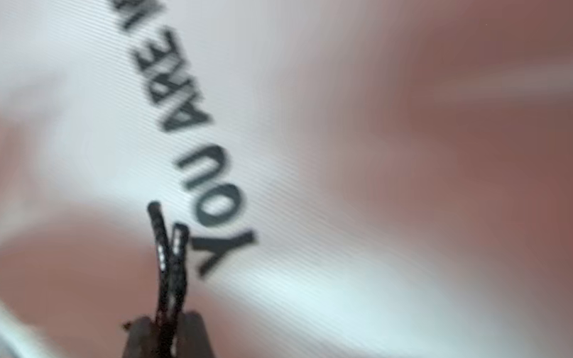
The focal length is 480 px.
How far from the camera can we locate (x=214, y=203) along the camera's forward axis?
0.14 meters

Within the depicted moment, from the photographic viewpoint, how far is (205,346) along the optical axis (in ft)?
0.29

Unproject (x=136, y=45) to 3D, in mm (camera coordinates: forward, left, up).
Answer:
(139, 46, 38)

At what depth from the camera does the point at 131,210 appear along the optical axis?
0.500 ft

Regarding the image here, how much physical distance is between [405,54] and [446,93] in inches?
0.45

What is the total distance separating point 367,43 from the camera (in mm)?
118

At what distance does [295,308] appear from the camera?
13.9 centimetres

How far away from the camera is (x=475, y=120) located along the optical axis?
4.61 inches

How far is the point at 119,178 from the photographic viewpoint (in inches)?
5.97

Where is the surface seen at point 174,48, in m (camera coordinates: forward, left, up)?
(0.135, 0.033, 0.036)

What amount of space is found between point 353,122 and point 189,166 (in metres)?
0.05

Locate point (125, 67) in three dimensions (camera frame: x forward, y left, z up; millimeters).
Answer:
(143, 51, 32)

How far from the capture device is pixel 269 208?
0.452 feet

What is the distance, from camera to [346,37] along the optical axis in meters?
0.12
